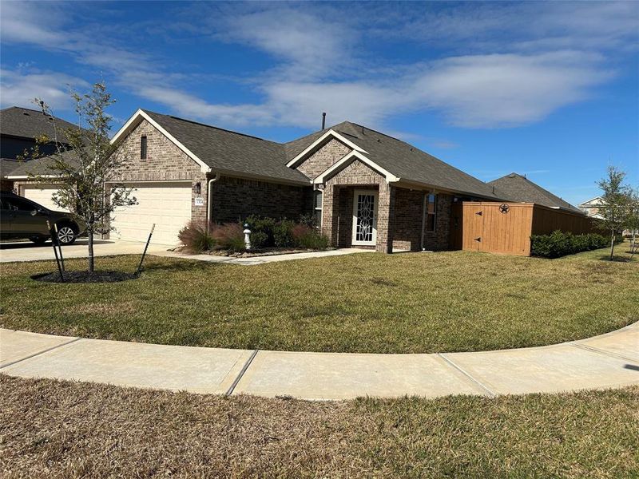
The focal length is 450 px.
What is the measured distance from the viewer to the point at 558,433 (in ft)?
11.1

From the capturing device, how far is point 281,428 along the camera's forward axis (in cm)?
333

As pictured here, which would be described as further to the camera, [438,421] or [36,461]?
[438,421]

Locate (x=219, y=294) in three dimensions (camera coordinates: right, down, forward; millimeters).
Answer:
(-1816, 991, 8102)

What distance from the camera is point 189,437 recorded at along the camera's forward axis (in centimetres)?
316

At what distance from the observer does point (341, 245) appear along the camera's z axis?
19.0 meters

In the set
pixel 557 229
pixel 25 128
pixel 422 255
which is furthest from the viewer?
pixel 25 128

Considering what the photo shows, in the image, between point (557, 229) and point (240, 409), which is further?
point (557, 229)

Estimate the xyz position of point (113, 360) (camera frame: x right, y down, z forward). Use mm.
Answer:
(-2145, 1262, 4664)

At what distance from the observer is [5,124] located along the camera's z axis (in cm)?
2964

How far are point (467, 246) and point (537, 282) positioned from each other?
8979mm

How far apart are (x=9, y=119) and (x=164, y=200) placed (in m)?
20.8

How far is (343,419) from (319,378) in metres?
0.87

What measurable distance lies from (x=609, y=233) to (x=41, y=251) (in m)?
35.8

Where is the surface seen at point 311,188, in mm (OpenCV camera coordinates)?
(-378, -2288, 20172)

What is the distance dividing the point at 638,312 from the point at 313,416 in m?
7.30

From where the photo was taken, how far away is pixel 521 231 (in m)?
18.3

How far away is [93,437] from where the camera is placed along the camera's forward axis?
3148 mm

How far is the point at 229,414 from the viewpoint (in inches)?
138

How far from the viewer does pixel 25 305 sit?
265 inches

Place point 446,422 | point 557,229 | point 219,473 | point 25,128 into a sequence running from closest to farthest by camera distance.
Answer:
point 219,473, point 446,422, point 557,229, point 25,128

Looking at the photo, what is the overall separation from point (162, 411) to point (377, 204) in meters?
16.2

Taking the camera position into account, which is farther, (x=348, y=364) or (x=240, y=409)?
(x=348, y=364)
